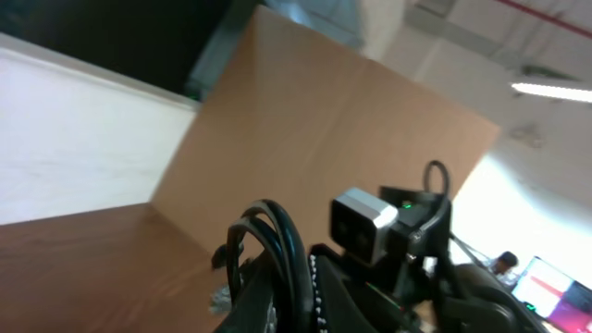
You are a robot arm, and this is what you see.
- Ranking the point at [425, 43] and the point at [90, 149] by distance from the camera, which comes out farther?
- the point at [425, 43]
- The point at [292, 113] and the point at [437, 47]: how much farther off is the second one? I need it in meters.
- 2.220 meters
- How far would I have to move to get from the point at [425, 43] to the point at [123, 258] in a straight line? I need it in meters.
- 3.367 meters
